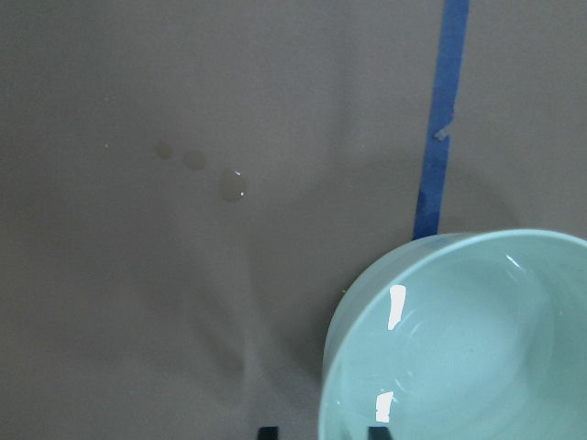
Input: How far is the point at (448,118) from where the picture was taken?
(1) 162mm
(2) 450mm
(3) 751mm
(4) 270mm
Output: 1
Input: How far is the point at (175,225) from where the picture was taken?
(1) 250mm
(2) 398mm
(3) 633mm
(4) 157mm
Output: 4
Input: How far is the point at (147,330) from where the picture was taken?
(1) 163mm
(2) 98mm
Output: 1
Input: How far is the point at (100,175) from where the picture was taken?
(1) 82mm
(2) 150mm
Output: 2
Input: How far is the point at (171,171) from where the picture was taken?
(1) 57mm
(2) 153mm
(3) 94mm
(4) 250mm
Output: 2
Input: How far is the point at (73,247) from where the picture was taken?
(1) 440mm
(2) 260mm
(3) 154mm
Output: 3
